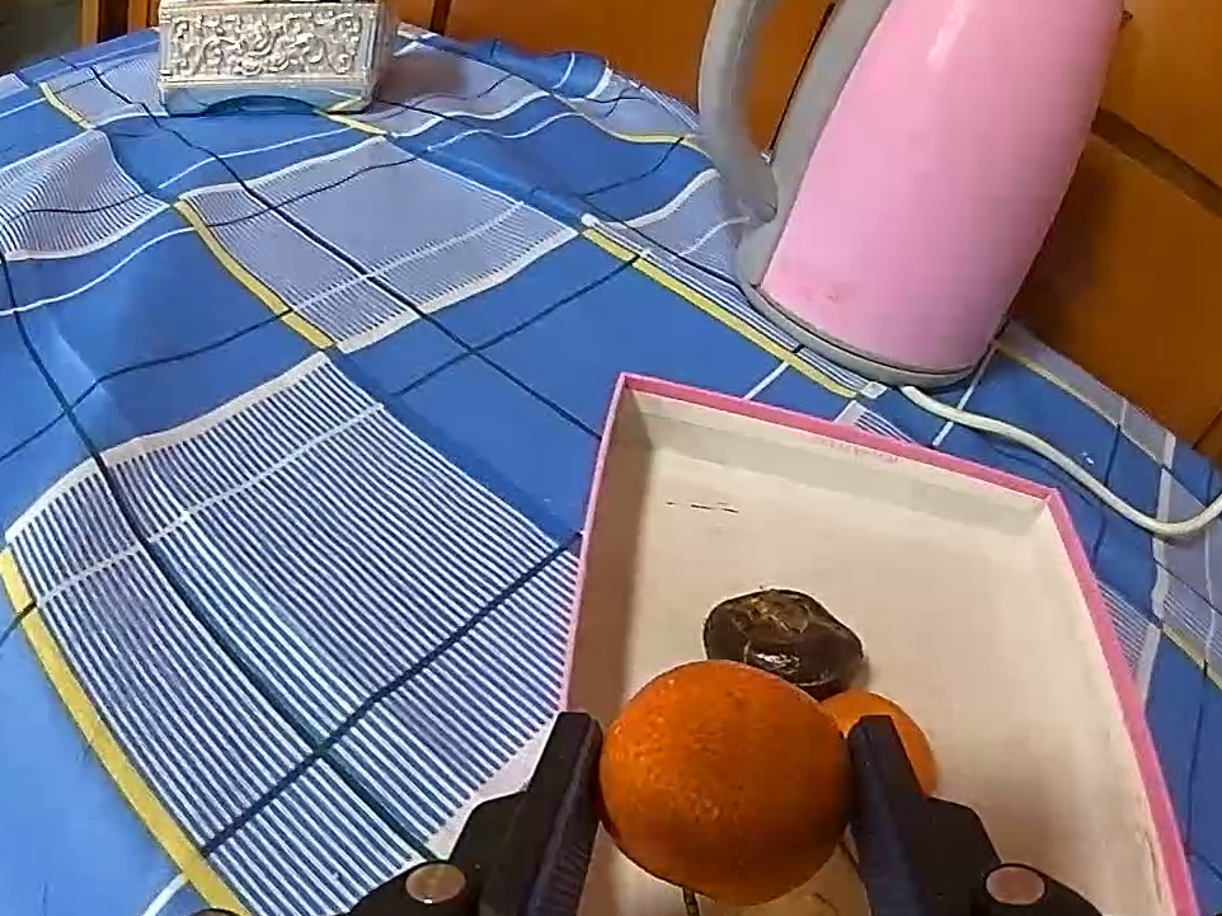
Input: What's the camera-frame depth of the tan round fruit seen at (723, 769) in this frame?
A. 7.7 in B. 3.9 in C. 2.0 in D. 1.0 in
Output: B. 3.9 in
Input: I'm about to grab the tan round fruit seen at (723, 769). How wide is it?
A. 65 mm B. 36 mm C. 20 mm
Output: B. 36 mm
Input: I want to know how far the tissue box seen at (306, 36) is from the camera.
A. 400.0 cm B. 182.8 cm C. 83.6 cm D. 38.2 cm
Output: D. 38.2 cm
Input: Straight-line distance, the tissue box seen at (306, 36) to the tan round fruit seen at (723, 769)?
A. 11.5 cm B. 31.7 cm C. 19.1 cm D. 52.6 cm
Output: D. 52.6 cm
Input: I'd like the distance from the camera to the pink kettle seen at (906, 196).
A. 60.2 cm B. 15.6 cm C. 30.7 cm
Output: C. 30.7 cm
